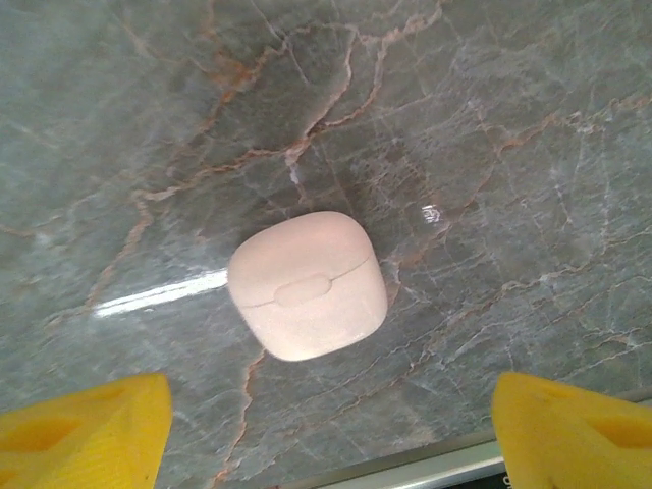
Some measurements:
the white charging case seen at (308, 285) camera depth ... 0.113 m
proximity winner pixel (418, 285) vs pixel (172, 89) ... pixel (172, 89)
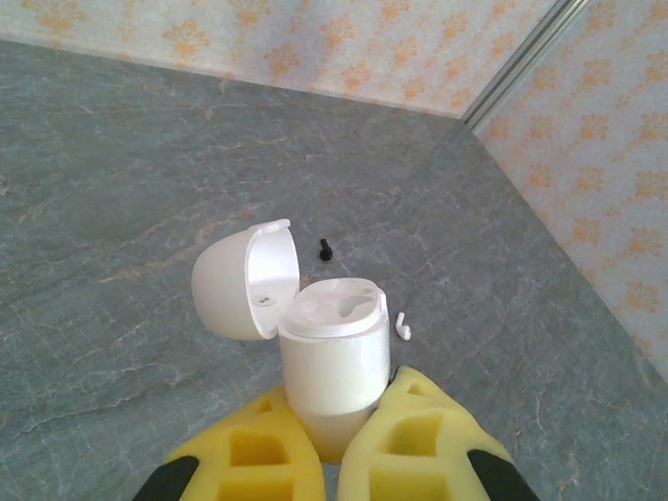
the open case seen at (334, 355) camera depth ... 0.070 m
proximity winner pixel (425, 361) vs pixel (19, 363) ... pixel (19, 363)
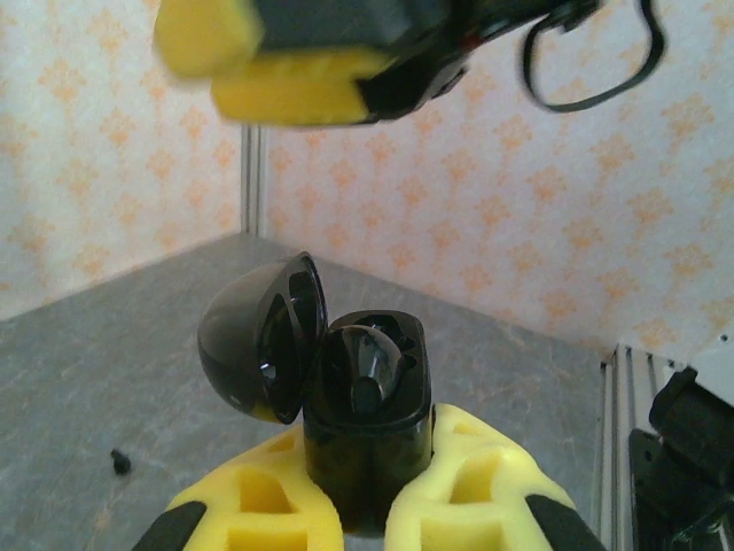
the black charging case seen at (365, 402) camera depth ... 0.065 m
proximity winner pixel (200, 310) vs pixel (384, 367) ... pixel (384, 367)
